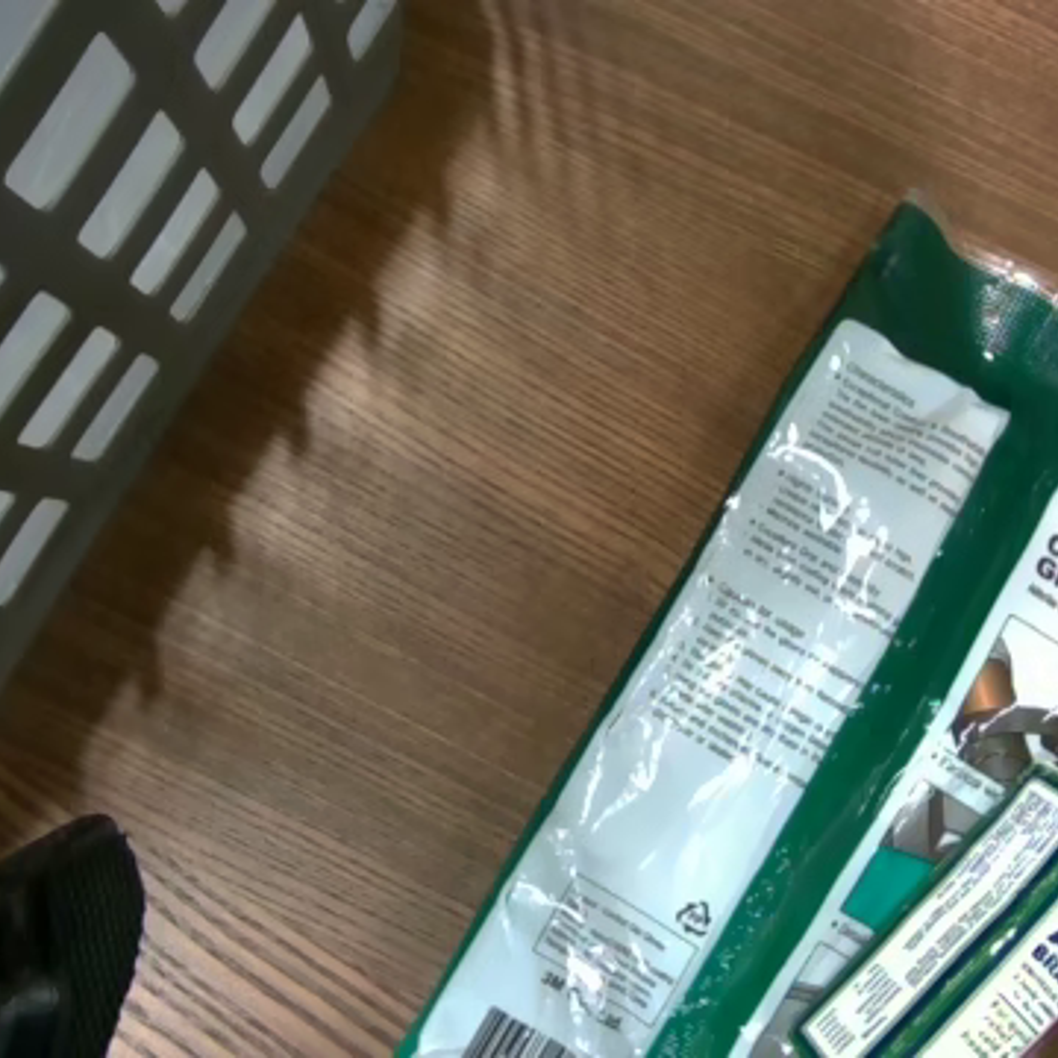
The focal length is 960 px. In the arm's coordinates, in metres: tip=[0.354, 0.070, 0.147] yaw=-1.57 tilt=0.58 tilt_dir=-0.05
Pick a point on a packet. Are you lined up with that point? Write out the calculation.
Packet: pixel (715, 818)
Spot straight below the gripper: (616, 740)
Offset right in the image ≈ 0.024 m
Offset up in the image ≈ -0.019 m
Image right, in the arm's axes = (cos(yaw), sin(yaw)) = (cos(-1.57), sin(-1.57)) = (0.001, -1.000)
Image up, in the arm's axes = (-sin(yaw), cos(yaw)) = (1.000, 0.001)
Move = offset right × image right + offset up × image up = 0.024 × (0.001, -1.000) + (-0.019) × (1.000, 0.001) = (-0.019, -0.024) m
New position = tip + move = (0.354, 0.070) + (-0.019, -0.024) = (0.335, 0.046) m
Distance to move = √((-0.019)² + (-0.024)²) = 0.031 m
Lined up (within 0.02 m)? 0.031 ≥ 0.02, so no
